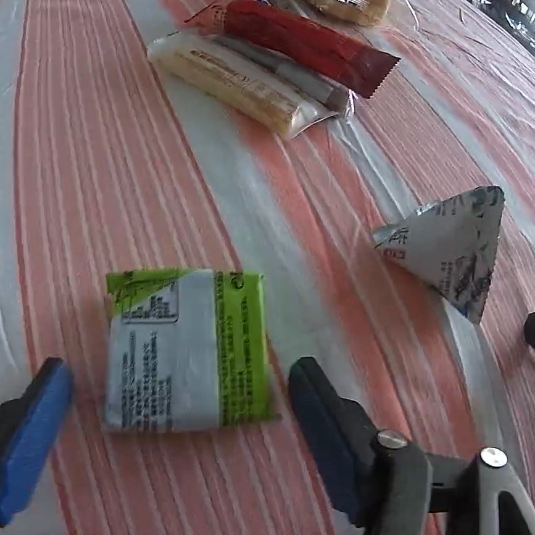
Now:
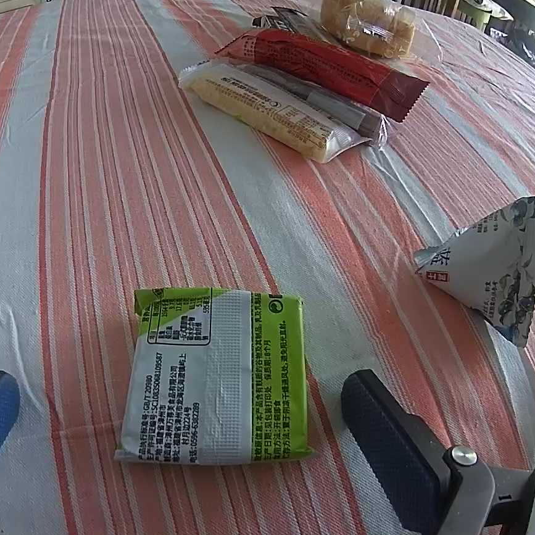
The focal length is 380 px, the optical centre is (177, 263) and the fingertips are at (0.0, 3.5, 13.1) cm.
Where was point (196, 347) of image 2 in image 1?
[165, 324]
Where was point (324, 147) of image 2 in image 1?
[289, 123]
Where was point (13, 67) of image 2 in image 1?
out of view
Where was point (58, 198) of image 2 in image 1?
[32, 178]
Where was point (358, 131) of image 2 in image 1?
[325, 104]
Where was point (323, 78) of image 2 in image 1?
[293, 50]
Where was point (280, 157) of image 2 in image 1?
[247, 132]
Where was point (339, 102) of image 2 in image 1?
[307, 75]
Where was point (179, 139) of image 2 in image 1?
[148, 115]
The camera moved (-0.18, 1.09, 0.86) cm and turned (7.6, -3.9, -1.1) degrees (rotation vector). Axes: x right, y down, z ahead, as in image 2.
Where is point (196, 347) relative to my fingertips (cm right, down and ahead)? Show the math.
Match in image 1: (165, 324)
Lens distortion: small
Corrected for the turn = (165, 324) rotated by (-7.6, 3.9, 1.1) degrees = (189, 377)
Disparity in y = 377 - 347 = 30 px
Pixels from centre = 377 - 263 = 114 px
Depth = (focal length · move down - pixels from centre · move ahead) / disparity = (380 · 1.09 - 114 · 0.86) / 30 = (414.2 - 98.04) / 30 = 316.16 / 30 = 10.5 cm
Right of the camera = (x - centre x) · depth / focal length = (196 - 177) · 10.5 / 380 = 0.5 cm
Down from the camera = (y - centre y) · depth / focal length = (347 - 263) · 10.5 / 380 = 2.3 cm
Offset = (right, down, depth) - fingertips = (0.5, 2.3, 10.5) - (0.0, 3.5, 13.1) = (0.5, -1.2, -2.6) cm
Is that point where the fingertips would close? maybe
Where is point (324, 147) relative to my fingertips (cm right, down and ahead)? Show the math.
Match in image 1: (289, 123)
Lens distortion: significant, but it mostly cancels in the depth
Corrected for the turn = (289, 123) rotated by (-7.6, 3.9, 1.1) degrees = (315, 178)
Disparity in y = 178 - 147 = 31 px
Pixels from centre = 178 - 263 = -85 px
Depth = (focal length · move down - pixels from centre · move ahead) / disparity = (380 · 1.09 - (-85) · 0.86) / 31 = (414.2 - (-73.1)) / 31 = 487.3 / 31 = 15.7 cm
Right of the camera ≈ 6.6 cm
Down from the camera ≈ -5.2 cm
Offset = (right, down, depth) - fingertips = (6.6, -5.2, 15.7) - (0.0, 3.5, 13.1) = (6.6, -8.7, 2.6) cm
Is that point where the fingertips would close? no
